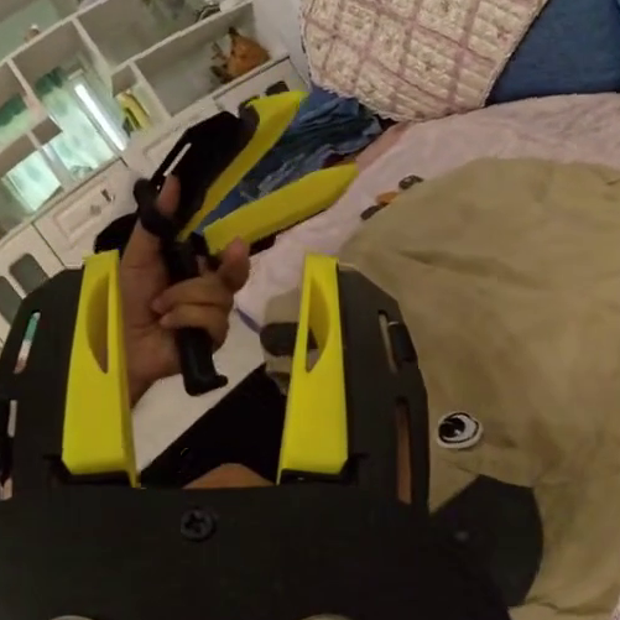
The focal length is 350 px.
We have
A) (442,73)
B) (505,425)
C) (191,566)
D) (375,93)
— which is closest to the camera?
(191,566)

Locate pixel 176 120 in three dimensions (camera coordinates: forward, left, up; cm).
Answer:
(150.6, 65.2, 96.3)

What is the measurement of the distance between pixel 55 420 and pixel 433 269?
498mm

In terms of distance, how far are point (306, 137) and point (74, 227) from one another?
4.222 feet

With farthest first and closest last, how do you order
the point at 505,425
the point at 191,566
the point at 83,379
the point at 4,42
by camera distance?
the point at 4,42 → the point at 505,425 → the point at 83,379 → the point at 191,566

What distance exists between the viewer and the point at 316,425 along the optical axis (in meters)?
0.07

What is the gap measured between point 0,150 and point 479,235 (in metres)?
2.02

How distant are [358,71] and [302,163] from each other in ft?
1.37

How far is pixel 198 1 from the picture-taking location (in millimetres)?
1758

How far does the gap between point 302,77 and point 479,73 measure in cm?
139.5

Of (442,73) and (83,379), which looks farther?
(442,73)

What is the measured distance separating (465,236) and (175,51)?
2.06 m

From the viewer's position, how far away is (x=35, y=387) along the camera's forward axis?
2.40 inches

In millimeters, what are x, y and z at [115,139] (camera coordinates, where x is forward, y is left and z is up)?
(1953, 1313, 1177)

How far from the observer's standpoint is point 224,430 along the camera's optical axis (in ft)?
1.59

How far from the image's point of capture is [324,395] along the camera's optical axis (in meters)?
0.08

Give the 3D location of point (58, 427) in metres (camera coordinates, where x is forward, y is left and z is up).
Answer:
(0.058, 0.050, -0.026)

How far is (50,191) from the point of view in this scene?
171.6 cm

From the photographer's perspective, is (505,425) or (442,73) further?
(442,73)

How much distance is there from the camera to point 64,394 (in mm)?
63

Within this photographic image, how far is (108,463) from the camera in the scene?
57 mm

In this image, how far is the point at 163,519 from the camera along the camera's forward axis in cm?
4.7

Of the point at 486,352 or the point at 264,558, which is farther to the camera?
the point at 486,352
